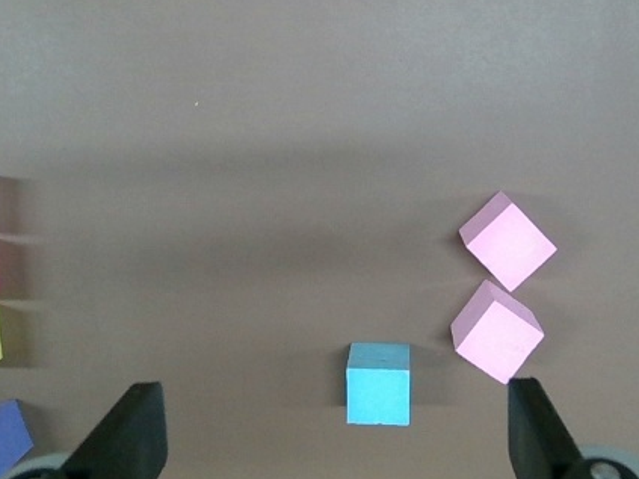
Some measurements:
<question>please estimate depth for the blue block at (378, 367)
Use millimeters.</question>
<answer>564 millimeters</answer>
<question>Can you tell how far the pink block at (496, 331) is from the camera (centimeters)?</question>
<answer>54.6 centimeters</answer>
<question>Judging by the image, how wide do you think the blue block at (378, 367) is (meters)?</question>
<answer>0.061 meters</answer>
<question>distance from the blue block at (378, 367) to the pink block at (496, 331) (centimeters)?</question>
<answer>11.8 centimeters</answer>
